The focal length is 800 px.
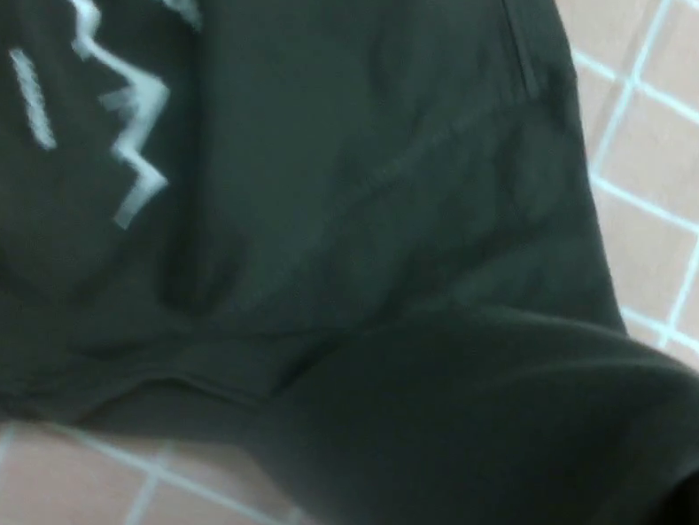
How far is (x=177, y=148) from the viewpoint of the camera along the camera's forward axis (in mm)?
274

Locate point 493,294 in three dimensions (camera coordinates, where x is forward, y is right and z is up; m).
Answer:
(0.278, 0.050, -0.011)

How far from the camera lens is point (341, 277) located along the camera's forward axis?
273 millimetres

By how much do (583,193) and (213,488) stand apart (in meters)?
0.16

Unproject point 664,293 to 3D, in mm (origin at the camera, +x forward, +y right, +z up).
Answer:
(280, 113, -11)

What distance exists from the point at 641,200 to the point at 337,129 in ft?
0.37

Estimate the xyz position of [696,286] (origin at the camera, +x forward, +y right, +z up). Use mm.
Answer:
(281, 125, -8)

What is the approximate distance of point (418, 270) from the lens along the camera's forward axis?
27.8 cm

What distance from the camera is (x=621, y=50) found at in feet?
0.95

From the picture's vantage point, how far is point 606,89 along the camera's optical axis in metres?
0.29

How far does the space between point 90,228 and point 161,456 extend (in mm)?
78

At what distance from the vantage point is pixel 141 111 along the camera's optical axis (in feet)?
0.90

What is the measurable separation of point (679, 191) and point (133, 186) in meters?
0.19

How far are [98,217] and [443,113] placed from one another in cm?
12.1

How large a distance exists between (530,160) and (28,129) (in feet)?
0.55

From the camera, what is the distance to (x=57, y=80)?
0.895 ft

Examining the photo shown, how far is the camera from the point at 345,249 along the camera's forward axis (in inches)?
10.82

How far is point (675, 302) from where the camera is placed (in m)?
0.28
